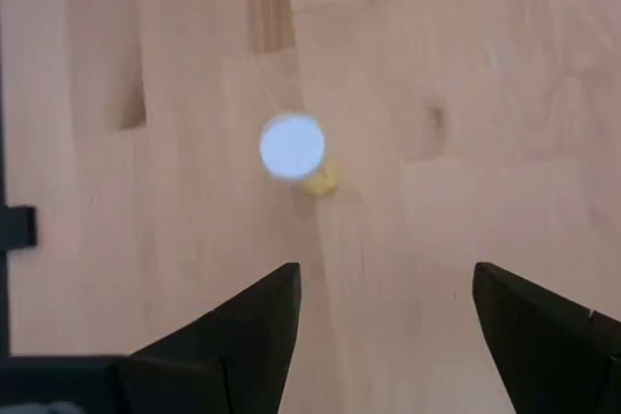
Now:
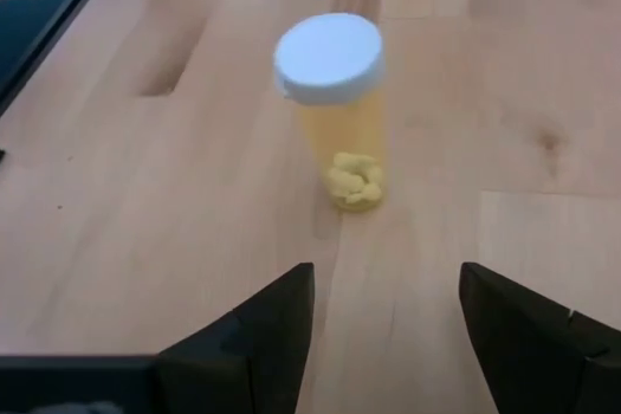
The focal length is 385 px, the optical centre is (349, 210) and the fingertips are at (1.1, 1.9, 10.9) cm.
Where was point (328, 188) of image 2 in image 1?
[302, 190]
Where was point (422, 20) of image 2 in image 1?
[326, 9]
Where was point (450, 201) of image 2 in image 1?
[383, 177]
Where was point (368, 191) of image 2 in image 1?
[328, 183]
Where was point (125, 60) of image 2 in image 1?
[85, 95]
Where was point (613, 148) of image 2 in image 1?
[479, 111]
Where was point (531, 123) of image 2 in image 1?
[424, 100]
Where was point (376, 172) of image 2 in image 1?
[330, 167]
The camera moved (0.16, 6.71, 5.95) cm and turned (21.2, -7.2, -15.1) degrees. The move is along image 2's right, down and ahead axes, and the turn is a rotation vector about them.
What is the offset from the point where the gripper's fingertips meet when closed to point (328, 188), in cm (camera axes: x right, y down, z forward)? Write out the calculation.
Match in image 1: (302, 190)
Lens distortion: small
Corrected for the turn = (302, 190) rotated by (-21.2, 7.2, 15.1) degrees = (337, 329)
Parallax in y = 329 - 188 = 141 px
Pixels from centre = 329 - 210 = 119 px
Depth = (focal length * move down - pixels from centre * move ahead) / parallax = (385 * 6.71 - 119 * 5.95) / 141 = (2583.35 - 708.05) / 141 = 1875.3 / 141 = 13.3 cm
Right of the camera = (x - centre x) * depth / focal length = (328 - 349) * 13.3 / 385 = -0.7 cm
Down from the camera = (y - centre y) * depth / focal length = (188 - 210) * 13.3 / 385 = -0.8 cm
Offset = (right, down, depth) - fingertips = (-0.7, -0.8, 13.3) - (1.1, 1.9, 10.9) = (-1.8, -2.7, 2.4) cm
Between the fingers? no
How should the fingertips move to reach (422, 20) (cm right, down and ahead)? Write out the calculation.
Match in image 1: (326, 9)
Lens distortion: small
Corrected for the turn = (326, 9) rotated by (-21.2, 7.2, 15.1) degrees = (405, 172)
Parallax in y = 172 - 20 = 152 px
Pixels from centre = 172 - 210 = -38 px
Depth = (focal length * move down - pixels from centre * move ahead) / parallax = (385 * 6.71 - (-38) * 5.95) / 152 = (2583.35 - (-226.1)) / 152 = 2809.45 / 152 = 18.5 cm
Right of the camera = (x - centre x) * depth / focal length = (422 - 349) * 18.5 / 385 = 3.5 cm
Down from the camera = (y - centre y) * depth / focal length = (20 - 210) * 18.5 / 385 = -9.1 cm
Offset = (right, down, depth) - fingertips = (3.5, -9.1, 18.5) - (1.1, 1.9, 10.9) = (2.4, -11.0, 7.6) cm
Between the fingers? no
